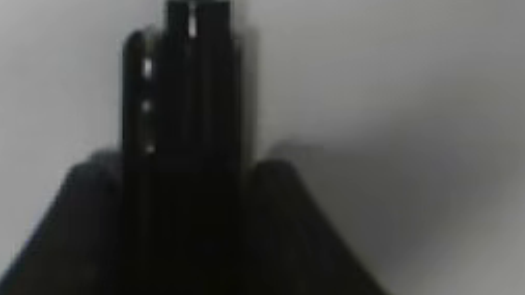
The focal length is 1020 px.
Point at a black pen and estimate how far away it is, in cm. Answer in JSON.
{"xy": [183, 67], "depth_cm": 10.9}
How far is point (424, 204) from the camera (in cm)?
12.0
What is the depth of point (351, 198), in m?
0.120
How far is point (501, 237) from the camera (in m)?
0.121
